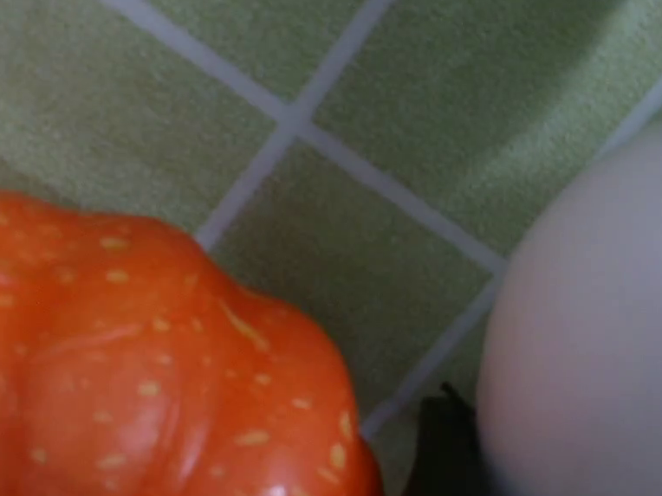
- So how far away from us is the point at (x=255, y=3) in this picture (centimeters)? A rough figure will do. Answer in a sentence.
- The distance between the lens and the point at (x=255, y=3) is 11 centimeters.
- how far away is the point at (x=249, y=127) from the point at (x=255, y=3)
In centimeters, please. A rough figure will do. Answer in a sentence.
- From the point at (x=255, y=3) to the point at (x=249, y=127) it is 2 centimeters.
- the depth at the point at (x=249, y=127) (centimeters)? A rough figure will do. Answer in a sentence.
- The range from the camera to the point at (x=249, y=127) is 12 centimeters.
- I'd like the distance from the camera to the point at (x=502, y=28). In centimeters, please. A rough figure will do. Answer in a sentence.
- The range from the camera to the point at (x=502, y=28) is 12 centimeters.
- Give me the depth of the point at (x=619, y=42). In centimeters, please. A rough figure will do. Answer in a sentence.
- The photo places the point at (x=619, y=42) at a depth of 12 centimeters.
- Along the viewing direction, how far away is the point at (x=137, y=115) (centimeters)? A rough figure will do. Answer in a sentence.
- Relative to the camera, the point at (x=137, y=115) sits at a depth of 11 centimeters.
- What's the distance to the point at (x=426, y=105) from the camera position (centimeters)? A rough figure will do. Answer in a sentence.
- Looking through the camera, the point at (x=426, y=105) is about 12 centimeters away.
